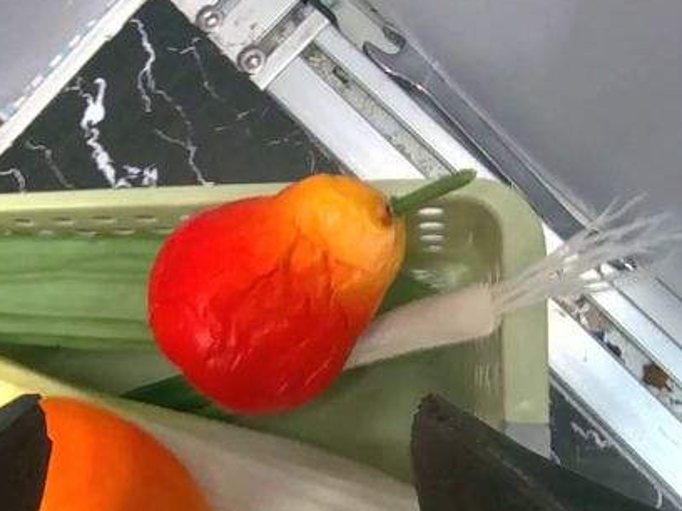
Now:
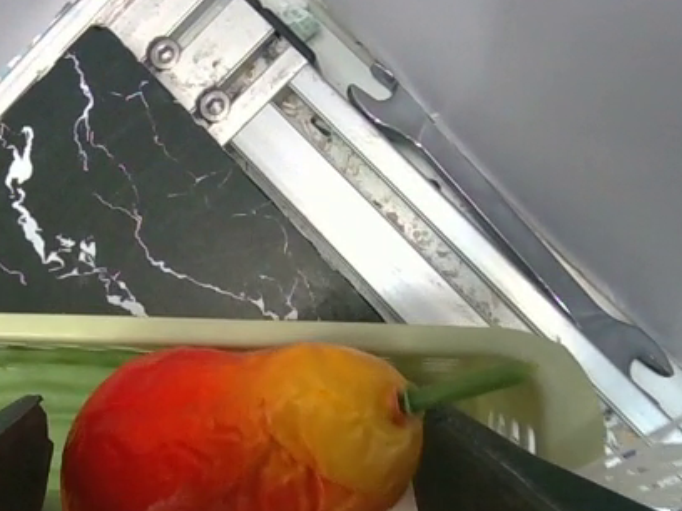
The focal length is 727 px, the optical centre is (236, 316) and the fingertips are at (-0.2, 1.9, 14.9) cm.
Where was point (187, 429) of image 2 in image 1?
[236, 240]
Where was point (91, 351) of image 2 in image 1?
[163, 224]
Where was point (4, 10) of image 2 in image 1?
out of view
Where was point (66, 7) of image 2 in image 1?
out of view
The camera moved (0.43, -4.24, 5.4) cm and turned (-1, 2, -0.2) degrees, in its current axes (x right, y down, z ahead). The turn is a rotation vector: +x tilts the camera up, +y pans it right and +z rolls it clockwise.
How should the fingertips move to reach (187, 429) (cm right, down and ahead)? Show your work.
In image 1: (236, 240)
Lens distortion: small
Corrected for the turn = (236, 240) rotated by (1, -2, 0.2) degrees = (211, 227)
Shift in y = 227 - 429 = -202 px
Pixels from centre = 227 - 316 = -89 px
Depth = (focal length * move down - pixels from centre * move ahead) / shift = (727 * (-4.24) - (-89) * 5.4) / (-202) = (-3082.48 - (-480.6)) / (-202) = -2601.88 / (-202) = 12.9 cm
Right of the camera = (x - centre x) * depth / focal length = (187 - 236) * 12.9 / 727 = -0.9 cm
Down from the camera = (y - centre y) * depth / focal length = (429 - 316) * 12.9 / 727 = 2.0 cm
Offset = (right, down, depth) - fingertips = (-0.9, 2.0, 12.9) - (-0.2, 1.9, 14.9) = (-0.7, 0.1, -2.0) cm
Between the fingers? maybe
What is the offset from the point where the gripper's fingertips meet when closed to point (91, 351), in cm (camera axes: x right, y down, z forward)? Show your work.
In image 1: (163, 224)
Lens distortion: small
Corrected for the turn = (163, 224) rotated by (1, -2, 0.2) degrees = (137, 210)
Shift in y = 210 - 351 = -141 px
Pixels from centre = 210 - 316 = -106 px
Depth = (focal length * move down - pixels from centre * move ahead) / shift = (727 * (-4.24) - (-106) * 5.4) / (-141) = (-3082.48 - (-572.4)) / (-141) = -2510.08 / (-141) = 17.8 cm
Right of the camera = (x - centre x) * depth / focal length = (91 - 236) * 17.8 / 727 = -3.6 cm
Down from the camera = (y - centre y) * depth / focal length = (351 - 316) * 17.8 / 727 = 0.9 cm
Offset = (right, down, depth) - fingertips = (-3.6, 0.9, 17.8) - (-0.2, 1.9, 14.9) = (-3.4, -1.0, 2.9) cm
Between the fingers? no
